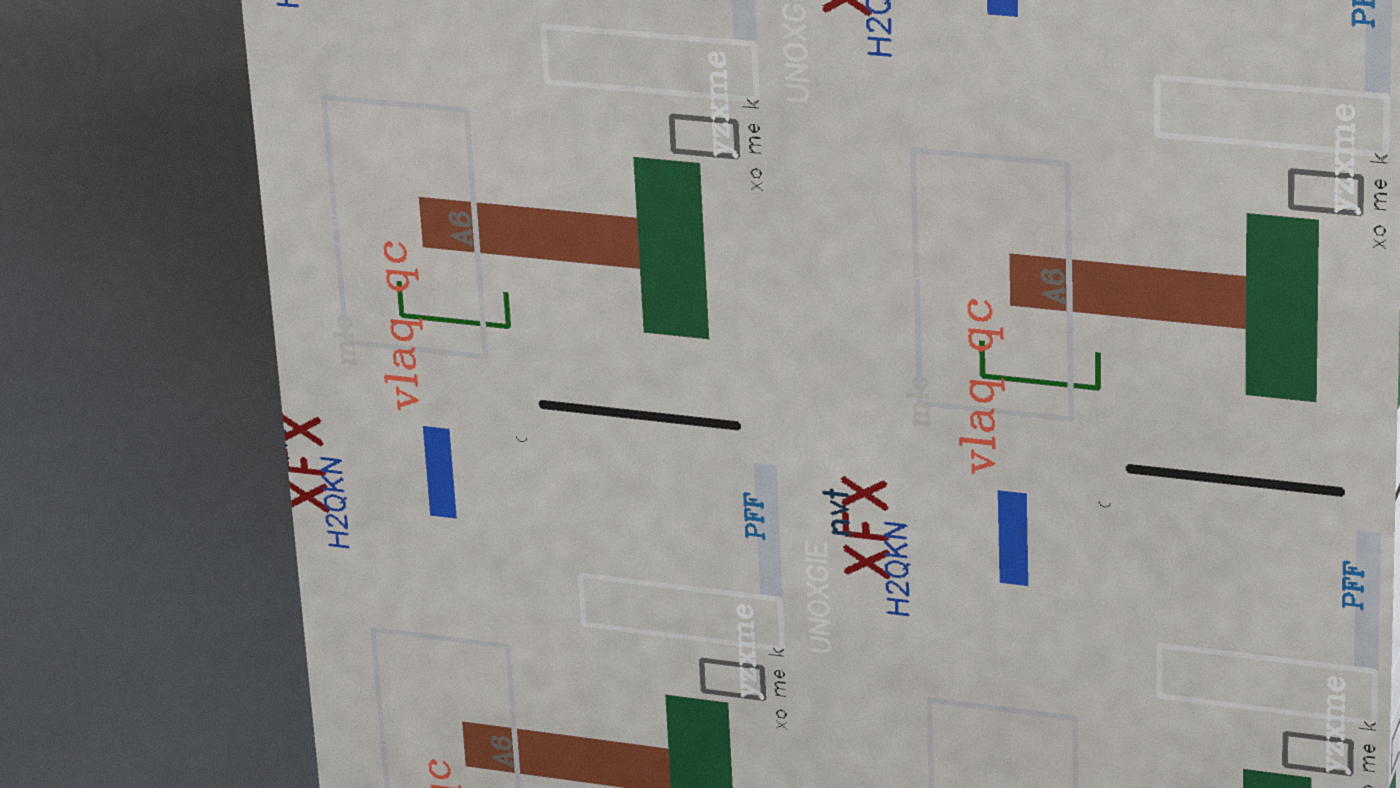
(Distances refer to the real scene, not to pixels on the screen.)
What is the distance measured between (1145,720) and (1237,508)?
47 millimetres

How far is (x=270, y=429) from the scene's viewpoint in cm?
113.6

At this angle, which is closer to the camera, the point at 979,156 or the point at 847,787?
the point at 979,156

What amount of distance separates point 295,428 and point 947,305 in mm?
129

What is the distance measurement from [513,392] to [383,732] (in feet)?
0.264

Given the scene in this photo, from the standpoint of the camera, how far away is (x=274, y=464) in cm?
111.9

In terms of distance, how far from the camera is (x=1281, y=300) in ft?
2.499

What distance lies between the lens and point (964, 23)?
758 mm

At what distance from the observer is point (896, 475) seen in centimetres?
80.0

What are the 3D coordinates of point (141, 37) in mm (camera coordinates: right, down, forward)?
(-165, -105, 1367)

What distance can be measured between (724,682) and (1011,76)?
13.5 cm

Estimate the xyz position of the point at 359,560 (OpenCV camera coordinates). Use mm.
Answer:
(-62, 30, 845)

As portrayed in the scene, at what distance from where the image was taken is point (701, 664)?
0.831 meters

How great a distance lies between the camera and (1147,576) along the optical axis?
0.793 meters

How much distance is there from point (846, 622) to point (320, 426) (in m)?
0.102

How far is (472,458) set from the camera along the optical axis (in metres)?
0.827

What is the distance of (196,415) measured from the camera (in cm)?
114.5

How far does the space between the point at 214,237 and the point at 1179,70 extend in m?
0.531

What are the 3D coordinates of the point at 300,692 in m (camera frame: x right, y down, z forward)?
(-0.088, 0.066, 1.021)

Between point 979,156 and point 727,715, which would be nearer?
point 979,156
